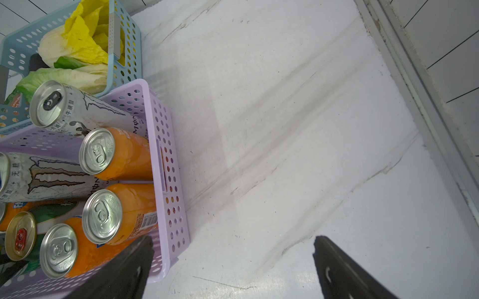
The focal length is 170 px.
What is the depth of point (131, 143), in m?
0.22
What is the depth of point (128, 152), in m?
0.21
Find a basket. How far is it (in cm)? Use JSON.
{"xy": [133, 98], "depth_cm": 27.6}
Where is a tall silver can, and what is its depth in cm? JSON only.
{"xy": [67, 111], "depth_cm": 19.0}
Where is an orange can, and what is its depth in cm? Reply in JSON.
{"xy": [115, 157], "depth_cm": 19.9}
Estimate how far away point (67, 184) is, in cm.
23.9
